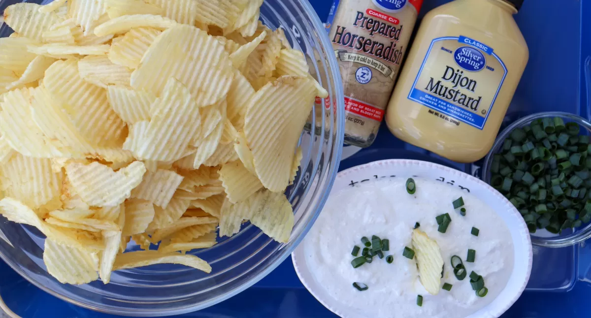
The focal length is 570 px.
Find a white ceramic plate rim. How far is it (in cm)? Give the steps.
Pixel: (456, 173)
Opposite edges: (300, 244), (531, 242)
Size in the image = √((531 - 300)² + (244 - 242)²) = 231 px
Actual size ≈ 15.2 cm
Depth = focal length × actual size / size in the image = 570 × 15.2 / 231 = 37.5 cm
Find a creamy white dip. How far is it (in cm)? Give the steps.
Pixel: (397, 227)
Opposite edges: (303, 243), (512, 256)
Size in the image = √((512 - 303)² + (256 - 243)²) = 209 px
Actual size ≈ 13.6 cm
Depth = focal length × actual size / size in the image = 570 × 13.6 / 209 = 37.1 cm
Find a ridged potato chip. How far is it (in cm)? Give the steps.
Pixel: (278, 128)
Opposite edges: (265, 186), (289, 76)
Size in the image = √((289 - 265)² + (186 - 76)²) = 113 px
Actual size ≈ 5.5 cm
Depth = focal length × actual size / size in the image = 570 × 5.5 / 113 = 27.7 cm
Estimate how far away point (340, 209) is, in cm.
36.7
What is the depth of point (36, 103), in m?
0.252
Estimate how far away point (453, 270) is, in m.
0.364
